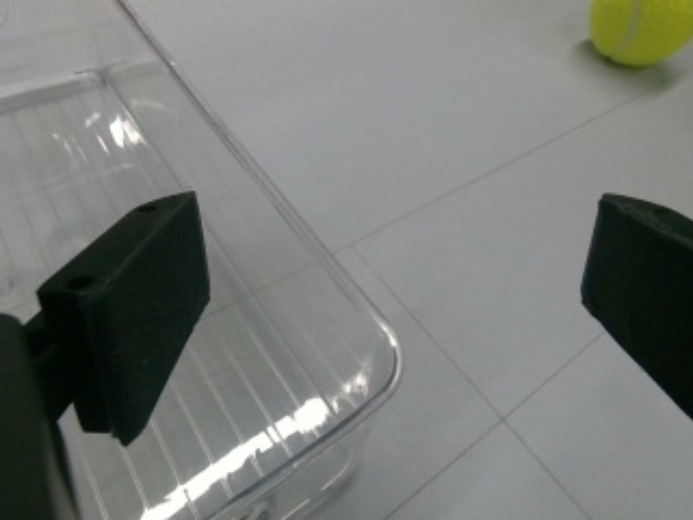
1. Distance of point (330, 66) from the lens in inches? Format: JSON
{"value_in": 11.1}
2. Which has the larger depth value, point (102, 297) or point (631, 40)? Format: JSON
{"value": "point (631, 40)"}
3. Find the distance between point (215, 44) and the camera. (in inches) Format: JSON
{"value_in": 11.3}
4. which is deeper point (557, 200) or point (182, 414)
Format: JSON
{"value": "point (557, 200)"}
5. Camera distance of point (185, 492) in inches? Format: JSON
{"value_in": 5.4}
